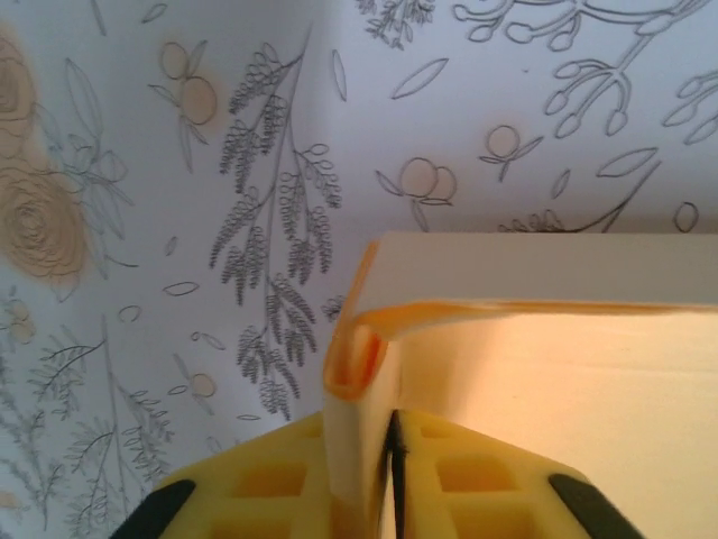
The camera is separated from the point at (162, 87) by 0.113 metres.
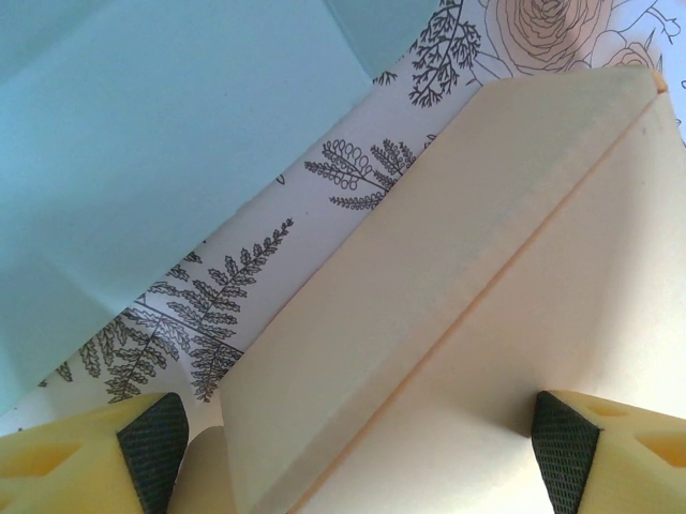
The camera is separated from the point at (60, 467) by 0.063 metres.
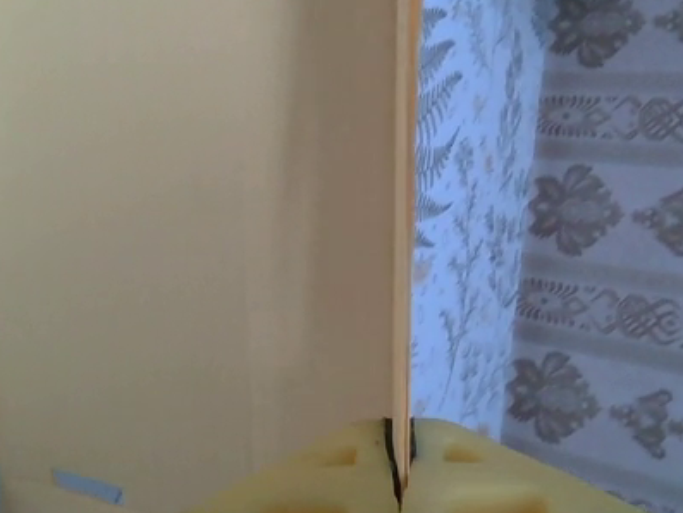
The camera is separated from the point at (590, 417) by 0.489 metres.
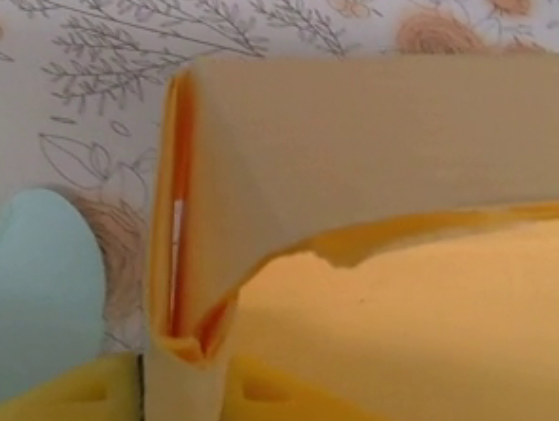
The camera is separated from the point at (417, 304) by 0.126 metres.
